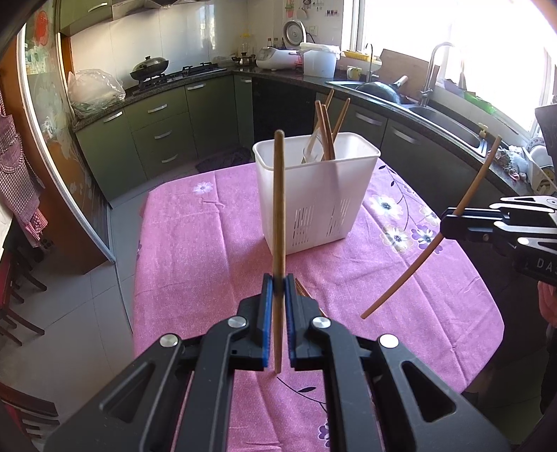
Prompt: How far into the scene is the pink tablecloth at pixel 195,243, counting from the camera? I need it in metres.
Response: About 0.335 metres from the camera.

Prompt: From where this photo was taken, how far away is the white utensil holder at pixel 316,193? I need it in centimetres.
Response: I'd say 24.0 centimetres.

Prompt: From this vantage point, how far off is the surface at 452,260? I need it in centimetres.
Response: It's 30.6 centimetres away.

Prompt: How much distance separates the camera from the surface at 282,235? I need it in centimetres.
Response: It's about 11.6 centimetres away.

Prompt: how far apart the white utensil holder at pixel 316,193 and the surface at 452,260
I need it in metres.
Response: They're about 0.308 metres apart.

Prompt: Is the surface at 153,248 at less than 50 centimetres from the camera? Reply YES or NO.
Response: YES.

